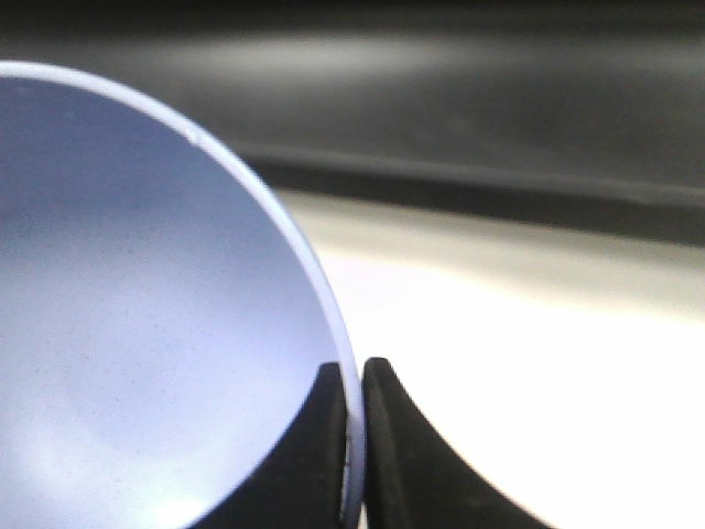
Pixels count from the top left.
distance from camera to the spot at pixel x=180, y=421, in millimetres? approximately 147 mm
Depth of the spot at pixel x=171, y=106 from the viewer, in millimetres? approximately 352 mm
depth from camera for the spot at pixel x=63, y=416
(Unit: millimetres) approximately 148 mm
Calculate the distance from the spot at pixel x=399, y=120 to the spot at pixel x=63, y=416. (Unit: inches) approximately 8.3 in
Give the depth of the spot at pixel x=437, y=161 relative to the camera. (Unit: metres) approximately 0.277 m
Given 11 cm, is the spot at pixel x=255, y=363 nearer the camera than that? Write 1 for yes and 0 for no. 0
